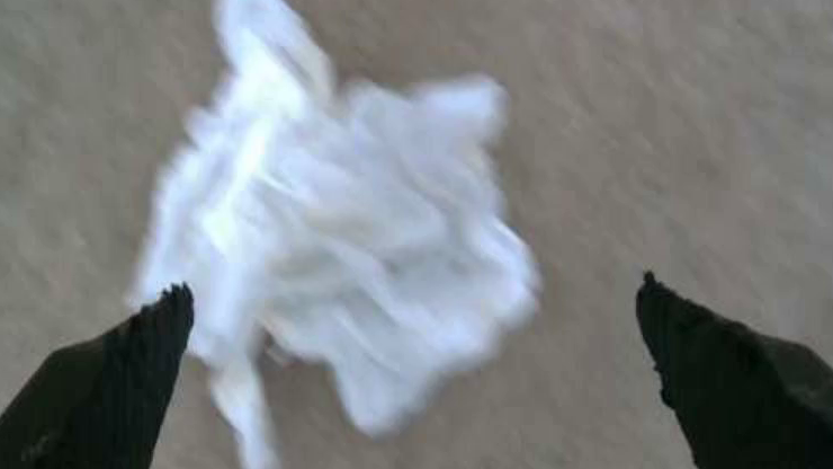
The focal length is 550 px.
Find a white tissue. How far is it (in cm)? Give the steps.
Position in the image: (329, 221)
Edge pixels: (156, 195), (534, 311)
Apparent size = √((534 - 156)² + (311 - 195)²) = 395 px
True size ≈ 11.7 cm
Distance from the camera = focal length × true size / apparent size = 550 × 11.7 / 395 = 16.3 cm
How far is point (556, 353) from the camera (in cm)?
17.0
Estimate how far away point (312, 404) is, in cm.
17.8
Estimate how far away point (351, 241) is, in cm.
15.3
